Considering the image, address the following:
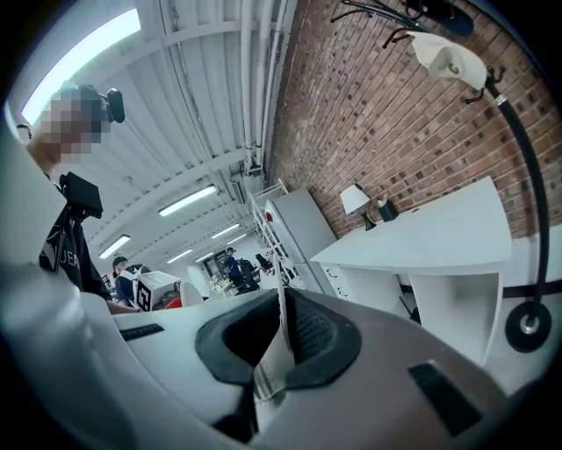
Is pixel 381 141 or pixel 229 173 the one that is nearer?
pixel 381 141

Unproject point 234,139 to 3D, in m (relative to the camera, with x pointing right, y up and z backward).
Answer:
(-0.858, 1.527, -2.050)

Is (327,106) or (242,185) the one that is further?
(242,185)

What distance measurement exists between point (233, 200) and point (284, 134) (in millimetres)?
3049

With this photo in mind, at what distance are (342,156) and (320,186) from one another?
52.9 centimetres

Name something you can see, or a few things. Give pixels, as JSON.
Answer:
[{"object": "backpack", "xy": [274, 356]}]

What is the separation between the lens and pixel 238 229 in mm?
5047

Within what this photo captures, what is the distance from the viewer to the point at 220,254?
483.0 centimetres

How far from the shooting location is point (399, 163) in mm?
651

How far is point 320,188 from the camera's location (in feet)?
5.13

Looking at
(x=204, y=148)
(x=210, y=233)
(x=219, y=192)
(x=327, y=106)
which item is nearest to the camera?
(x=327, y=106)

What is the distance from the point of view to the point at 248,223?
5.00 m

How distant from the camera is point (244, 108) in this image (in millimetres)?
1248

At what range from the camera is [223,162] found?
226.9 cm

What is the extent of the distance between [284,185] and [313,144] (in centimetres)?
121.2

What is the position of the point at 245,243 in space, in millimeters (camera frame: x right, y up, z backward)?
(-1389, -719, -4887)

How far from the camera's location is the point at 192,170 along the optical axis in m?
2.11

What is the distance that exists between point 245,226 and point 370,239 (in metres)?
4.70
